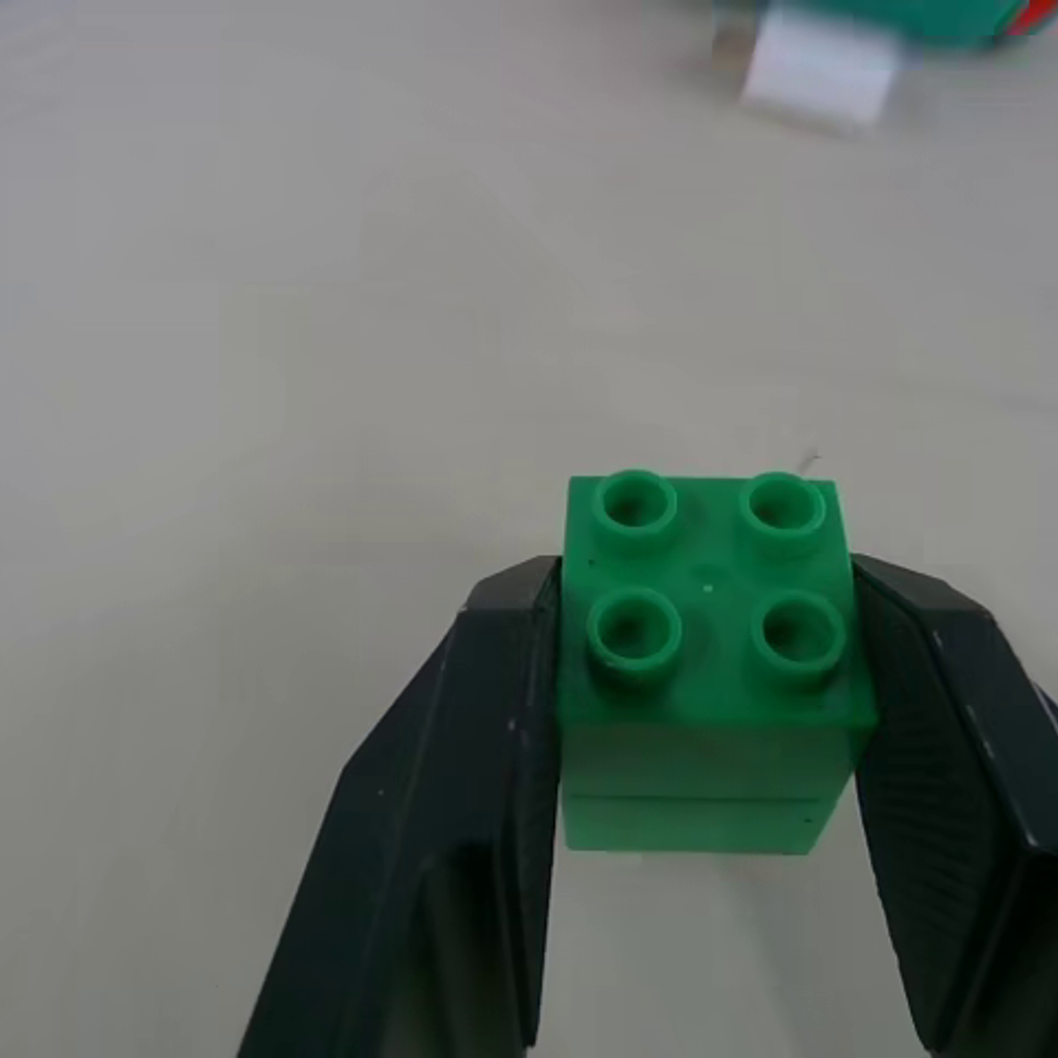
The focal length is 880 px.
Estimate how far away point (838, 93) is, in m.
0.30
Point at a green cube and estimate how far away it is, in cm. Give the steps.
Pixel: (708, 642)
Edges: (714, 850), (720, 478)
Span in pixels = √((720 − 714)² + (850 − 478)²) = 372 px
Physical span ≈ 4.0 cm
Depth = focal length × physical span / span in pixels = 880 × 4.0 / 372 = 9.5 cm
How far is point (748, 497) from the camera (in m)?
0.09
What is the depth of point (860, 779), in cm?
8.6
